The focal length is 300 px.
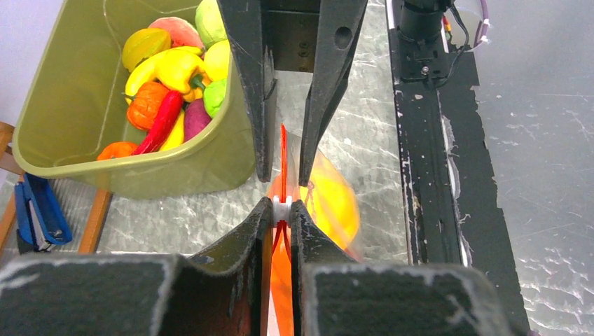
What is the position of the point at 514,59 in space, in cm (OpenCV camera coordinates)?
(33.0, -16.8, 45.2)

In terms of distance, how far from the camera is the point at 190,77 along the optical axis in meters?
0.468

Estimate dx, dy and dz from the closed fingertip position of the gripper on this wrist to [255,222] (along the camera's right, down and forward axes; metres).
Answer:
(-0.009, 0.002, -0.038)

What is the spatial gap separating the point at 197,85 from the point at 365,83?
0.271 m

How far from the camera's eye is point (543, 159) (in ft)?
1.273

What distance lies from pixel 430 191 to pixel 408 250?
0.085 meters

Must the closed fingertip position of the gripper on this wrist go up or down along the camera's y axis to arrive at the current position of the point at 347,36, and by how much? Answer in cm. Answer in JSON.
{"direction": "up", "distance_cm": 7.8}

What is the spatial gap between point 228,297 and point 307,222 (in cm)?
6.4

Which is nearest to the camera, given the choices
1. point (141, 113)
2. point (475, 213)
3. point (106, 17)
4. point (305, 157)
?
point (305, 157)

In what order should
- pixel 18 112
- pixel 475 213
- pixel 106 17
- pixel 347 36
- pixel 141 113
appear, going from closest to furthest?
1. pixel 347 36
2. pixel 475 213
3. pixel 141 113
4. pixel 106 17
5. pixel 18 112

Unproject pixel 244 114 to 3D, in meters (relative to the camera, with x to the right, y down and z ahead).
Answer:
(-0.064, -0.069, 0.375)

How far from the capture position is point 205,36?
1.589 feet

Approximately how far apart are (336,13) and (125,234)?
1.543ft

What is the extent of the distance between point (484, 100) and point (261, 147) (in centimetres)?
41.0

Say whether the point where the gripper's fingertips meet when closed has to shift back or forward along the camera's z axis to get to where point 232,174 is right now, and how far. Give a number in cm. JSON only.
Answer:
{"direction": "forward", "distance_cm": 26.0}

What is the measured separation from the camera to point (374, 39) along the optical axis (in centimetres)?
52.2

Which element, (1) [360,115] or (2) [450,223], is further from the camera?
(1) [360,115]

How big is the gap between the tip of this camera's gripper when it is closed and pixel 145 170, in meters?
0.244

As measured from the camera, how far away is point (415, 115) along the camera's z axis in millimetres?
448

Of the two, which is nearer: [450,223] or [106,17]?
[450,223]

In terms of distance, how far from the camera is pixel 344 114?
0.474 m

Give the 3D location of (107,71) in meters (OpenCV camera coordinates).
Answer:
(-0.318, -0.166, 0.505)

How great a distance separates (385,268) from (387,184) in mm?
401

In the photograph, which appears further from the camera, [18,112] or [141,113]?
[18,112]

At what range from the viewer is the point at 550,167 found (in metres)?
0.383

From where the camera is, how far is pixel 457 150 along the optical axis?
412 mm

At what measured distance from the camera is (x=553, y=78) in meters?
0.429
